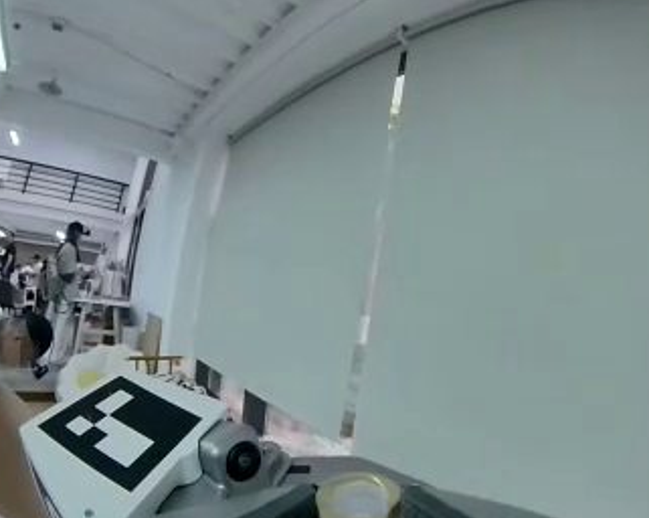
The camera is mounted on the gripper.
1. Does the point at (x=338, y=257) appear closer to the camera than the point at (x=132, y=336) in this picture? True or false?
True
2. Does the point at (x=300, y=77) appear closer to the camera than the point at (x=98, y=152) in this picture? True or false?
True
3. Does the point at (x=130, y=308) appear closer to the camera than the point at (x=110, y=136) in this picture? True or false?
False
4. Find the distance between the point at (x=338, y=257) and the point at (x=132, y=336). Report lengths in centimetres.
319 cm
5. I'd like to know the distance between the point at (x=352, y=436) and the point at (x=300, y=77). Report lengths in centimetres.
223 cm
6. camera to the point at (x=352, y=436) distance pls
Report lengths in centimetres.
110 cm
